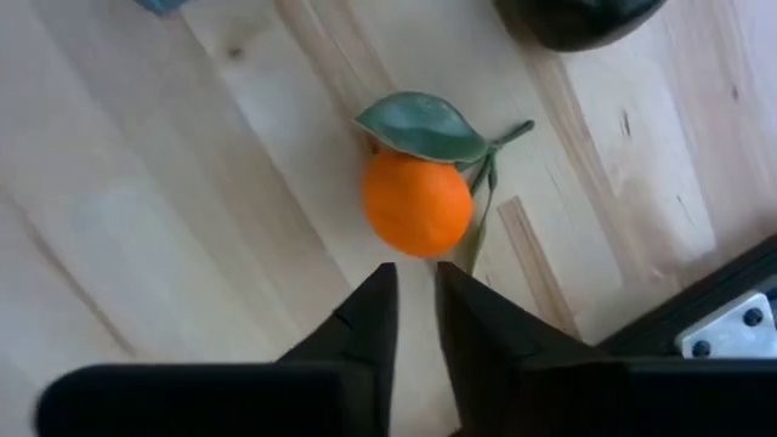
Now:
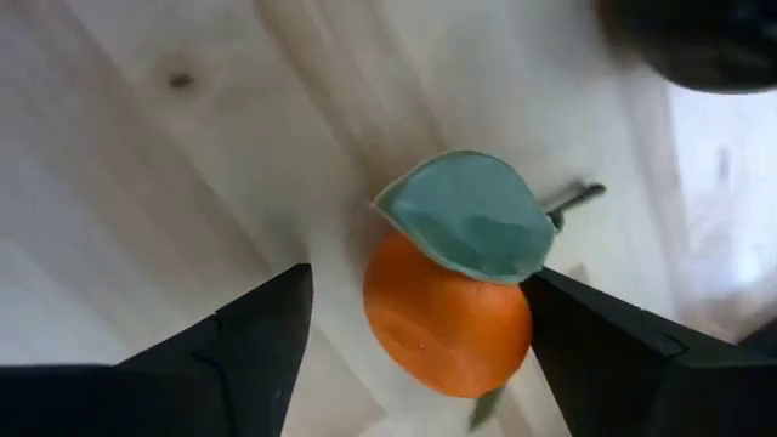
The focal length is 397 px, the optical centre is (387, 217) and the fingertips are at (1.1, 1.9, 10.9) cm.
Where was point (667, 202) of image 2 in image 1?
[583, 150]
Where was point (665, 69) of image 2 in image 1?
[549, 36]
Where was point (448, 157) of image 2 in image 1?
[401, 94]
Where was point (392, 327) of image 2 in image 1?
[381, 211]
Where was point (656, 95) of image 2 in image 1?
[555, 67]
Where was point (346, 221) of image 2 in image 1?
[339, 150]
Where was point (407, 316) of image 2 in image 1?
[389, 198]
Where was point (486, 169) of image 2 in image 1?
[426, 101]
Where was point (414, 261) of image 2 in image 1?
[387, 158]
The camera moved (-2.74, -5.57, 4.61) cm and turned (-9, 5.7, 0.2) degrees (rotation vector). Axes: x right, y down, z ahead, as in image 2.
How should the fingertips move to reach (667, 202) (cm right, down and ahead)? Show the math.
Same point in image 1: (583, 150)
Lens distortion: small
Without the rotation = (583, 150) rotated by (9, -5.7, -0.2) degrees = (542, 87)
Disparity in x = 542 - 667 = -125 px
Pixels from centre = 542 - 387 = 155 px
Depth = (focal length · move right - pixels from centre · move ahead) / disparity = (397 · (-2.74) - 155 · 4.61) / (-125) = (-1087.78 - 714.55) / (-125) = -1802.33 / (-125) = 14.4 cm
Right of the camera ≈ 10.3 cm
Down from the camera ≈ -0.6 cm
From the fingertips = (right, down, depth) - fingertips = (10.3, -0.6, 14.4) - (1.1, 1.9, 10.9) = (9.2, -2.5, 3.5) cm
If I closed now, would that point be between the fingertips? no
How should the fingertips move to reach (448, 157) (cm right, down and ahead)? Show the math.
Same point in image 1: (401, 94)
Lens distortion: small
Without the rotation = (401, 94) rotated by (9, -5.7, -0.2) degrees = (360, 21)
Disparity in y = 21 - 157 = -136 px
Pixels from centre = 21 - 217 = -196 px
Depth = (focal length · move down - pixels from centre · move ahead) / disparity = (397 · (-5.57) - (-196) · 4.61) / (-136) = (-2211.29 - (-903.56)) / (-136) = -1307.73 / (-136) = 9.6 cm
Right of the camera = (x - centre x) · depth / focal length = (448 - 387) · 9.6 / 397 = 1.5 cm
Down from the camera = (y - centre y) · depth / focal length = (157 - 217) · 9.6 / 397 = -1.5 cm
From the fingertips = (right, down, depth) - fingertips = (1.5, -1.5, 9.6) - (1.1, 1.9, 10.9) = (0.4, -3.4, -1.3) cm
If I closed now, would that point be between the fingertips? no
